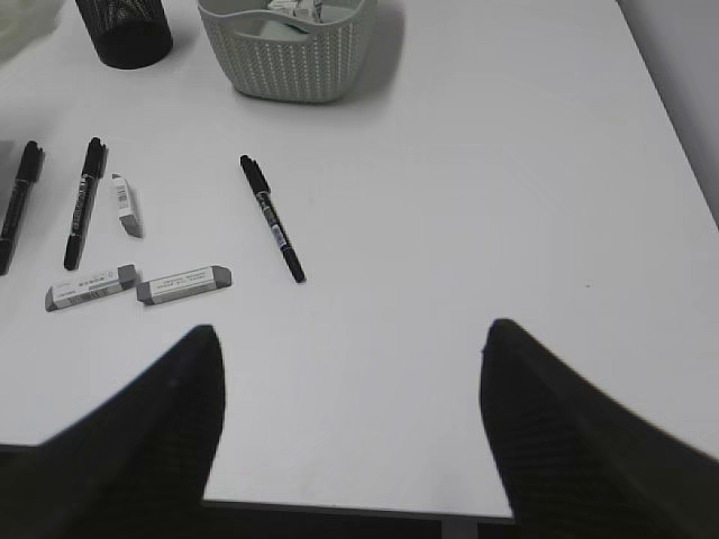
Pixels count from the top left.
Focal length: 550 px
Q: Give the distance from the end effector fingertips to the eraser at pixel (191,283). In centimetres, please.
A: The fingertips are 29.8 centimeters from the eraser at pixel (191,283).
Q: how far ahead of the gripper tips is the black pen at pixel (255,179) along its axis
In centimetres, please.
A: Approximately 34.2 centimeters.
Q: am I lined up on the black pen at pixel (255,179) to within 5 centimeters
A: no
